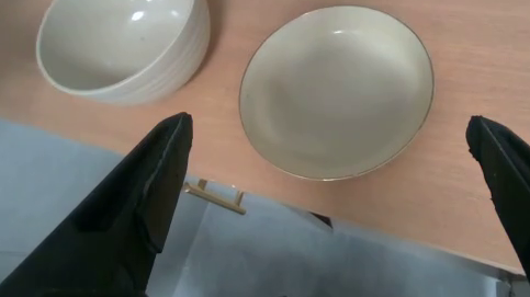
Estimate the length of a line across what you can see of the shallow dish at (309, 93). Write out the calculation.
True size ≈ 13.7 cm
Opposite edges: (239, 93), (432, 93)
Size in pixels = 432 − 239 = 193 px
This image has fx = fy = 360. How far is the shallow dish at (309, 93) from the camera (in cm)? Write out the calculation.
Distance = focal length × true size / size in pixels = 360 × 13.7 / 193 = 25.6 cm
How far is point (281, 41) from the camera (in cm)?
28.1
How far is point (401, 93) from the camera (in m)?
0.243
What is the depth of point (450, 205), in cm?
21.6
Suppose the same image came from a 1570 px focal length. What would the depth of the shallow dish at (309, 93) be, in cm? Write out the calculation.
Distance = focal length × true size / size in pixels = 1570 × 13.7 / 193 = 111.4 cm
